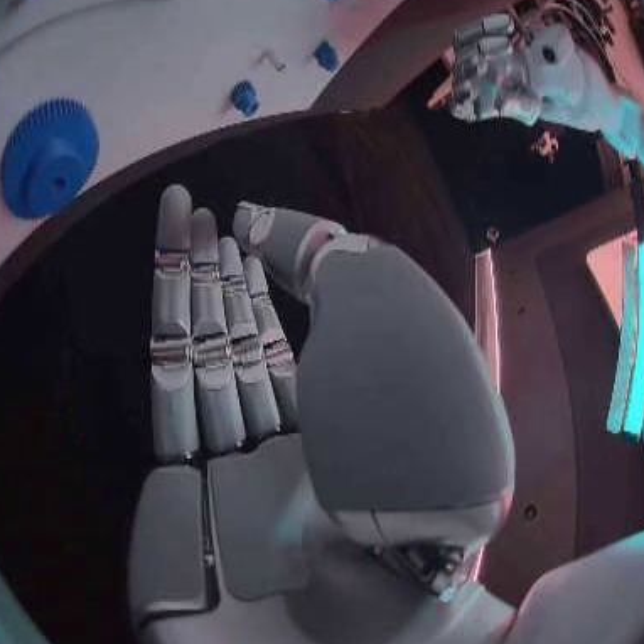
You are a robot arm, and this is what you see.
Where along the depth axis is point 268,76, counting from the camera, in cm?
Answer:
15.6 cm.
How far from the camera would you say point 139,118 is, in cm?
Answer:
9.3 cm.
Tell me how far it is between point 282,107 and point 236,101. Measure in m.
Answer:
0.099 m.
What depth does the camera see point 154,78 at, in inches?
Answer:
3.1 in.
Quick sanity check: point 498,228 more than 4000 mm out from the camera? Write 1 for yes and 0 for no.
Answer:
0
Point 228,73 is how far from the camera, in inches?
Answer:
4.7 in.
